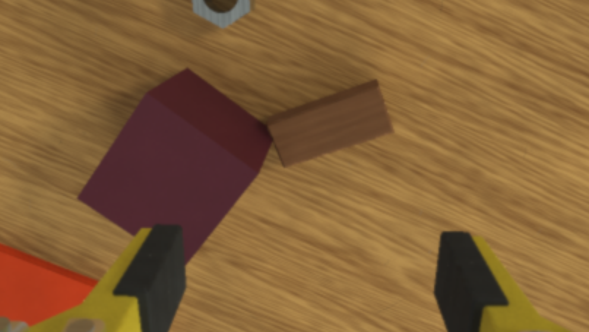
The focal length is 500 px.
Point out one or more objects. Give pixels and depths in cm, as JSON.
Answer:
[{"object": "nut", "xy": [206, 2], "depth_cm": 22.0}, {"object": "block", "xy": [329, 123], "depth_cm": 22.9}]

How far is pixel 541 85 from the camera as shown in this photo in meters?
0.229

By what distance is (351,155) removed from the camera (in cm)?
25.1

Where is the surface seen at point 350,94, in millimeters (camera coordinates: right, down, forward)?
(25, -33, 225)

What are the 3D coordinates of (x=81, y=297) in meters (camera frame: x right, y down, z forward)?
(-0.122, 0.075, 0.292)

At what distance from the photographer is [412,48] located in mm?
228

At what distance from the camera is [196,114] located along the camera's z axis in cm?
20.6

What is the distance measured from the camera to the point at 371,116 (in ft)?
0.742

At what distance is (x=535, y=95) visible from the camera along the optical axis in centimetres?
23.1

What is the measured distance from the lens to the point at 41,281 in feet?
0.954

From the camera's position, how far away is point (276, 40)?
0.764 ft
